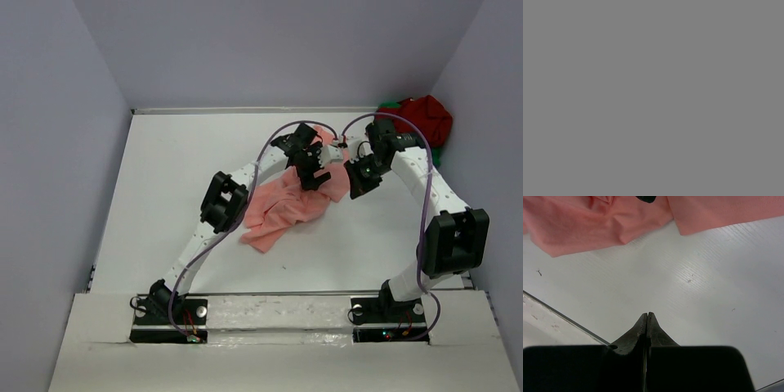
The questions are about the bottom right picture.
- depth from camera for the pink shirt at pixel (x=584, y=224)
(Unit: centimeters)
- 22.8 centimeters, roughly.
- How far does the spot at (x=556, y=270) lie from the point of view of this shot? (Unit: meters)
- 0.307 meters.
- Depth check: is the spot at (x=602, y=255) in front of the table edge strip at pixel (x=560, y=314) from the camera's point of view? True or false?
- True
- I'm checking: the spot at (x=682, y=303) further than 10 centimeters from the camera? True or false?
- True
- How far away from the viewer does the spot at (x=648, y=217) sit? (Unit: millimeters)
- It's 222 millimeters away.
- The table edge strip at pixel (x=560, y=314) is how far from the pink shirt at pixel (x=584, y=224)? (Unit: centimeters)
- They're about 23.4 centimeters apart.
